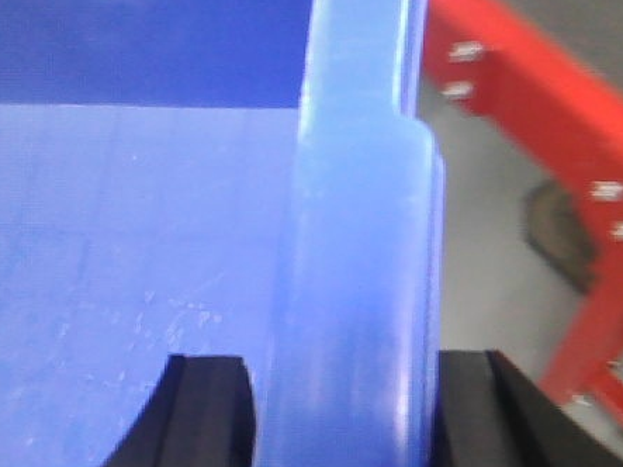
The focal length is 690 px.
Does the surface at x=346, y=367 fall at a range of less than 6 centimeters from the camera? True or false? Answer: false
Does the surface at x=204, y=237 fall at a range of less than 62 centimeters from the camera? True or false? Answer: true
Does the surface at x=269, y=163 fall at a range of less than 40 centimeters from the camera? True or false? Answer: true
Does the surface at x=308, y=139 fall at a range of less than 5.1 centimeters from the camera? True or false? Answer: false
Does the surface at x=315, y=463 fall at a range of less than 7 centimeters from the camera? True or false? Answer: false
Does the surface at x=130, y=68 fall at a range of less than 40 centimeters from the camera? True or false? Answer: true
